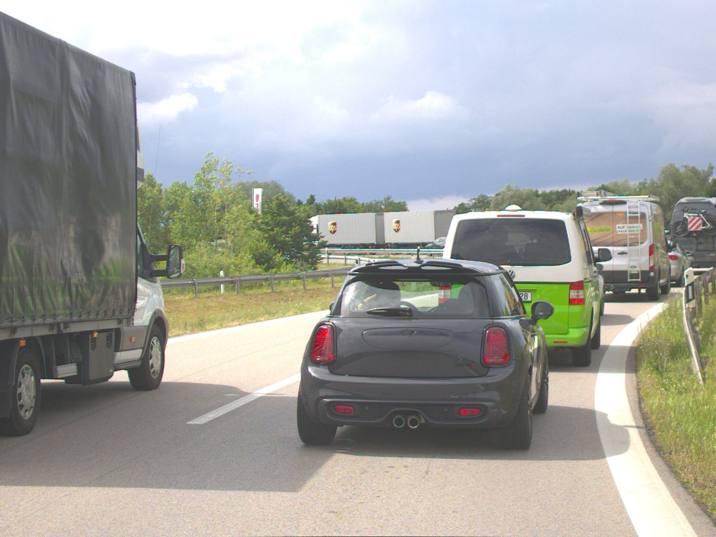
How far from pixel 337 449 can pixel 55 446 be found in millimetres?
2171

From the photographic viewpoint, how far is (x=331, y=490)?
966 centimetres

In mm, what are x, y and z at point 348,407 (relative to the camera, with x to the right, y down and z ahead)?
(-68, 992, 11043)

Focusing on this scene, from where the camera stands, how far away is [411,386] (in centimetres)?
1091

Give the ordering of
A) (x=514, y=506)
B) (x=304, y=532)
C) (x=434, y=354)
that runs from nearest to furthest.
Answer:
1. (x=304, y=532)
2. (x=514, y=506)
3. (x=434, y=354)

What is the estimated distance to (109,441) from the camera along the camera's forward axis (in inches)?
474

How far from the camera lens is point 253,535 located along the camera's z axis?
828 centimetres

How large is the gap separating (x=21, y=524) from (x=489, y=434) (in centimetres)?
488

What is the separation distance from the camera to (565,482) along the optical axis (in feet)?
32.8

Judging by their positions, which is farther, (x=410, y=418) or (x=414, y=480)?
(x=410, y=418)

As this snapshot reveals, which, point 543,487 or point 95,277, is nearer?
point 543,487

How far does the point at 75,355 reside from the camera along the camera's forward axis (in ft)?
43.7

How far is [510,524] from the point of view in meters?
8.39

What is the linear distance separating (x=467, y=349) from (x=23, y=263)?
335 centimetres

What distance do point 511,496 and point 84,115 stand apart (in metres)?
5.46

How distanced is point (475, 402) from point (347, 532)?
2.70m

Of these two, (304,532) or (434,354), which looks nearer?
(304,532)

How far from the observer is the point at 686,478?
34.0 feet

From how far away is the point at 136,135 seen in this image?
15129mm

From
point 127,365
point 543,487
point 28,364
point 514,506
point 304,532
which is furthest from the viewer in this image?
point 127,365

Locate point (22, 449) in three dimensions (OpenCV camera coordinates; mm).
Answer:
(-2504, 1347, 11471)

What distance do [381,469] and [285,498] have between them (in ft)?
4.05

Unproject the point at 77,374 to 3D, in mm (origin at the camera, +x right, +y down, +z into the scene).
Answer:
(-2452, 923, 13406)
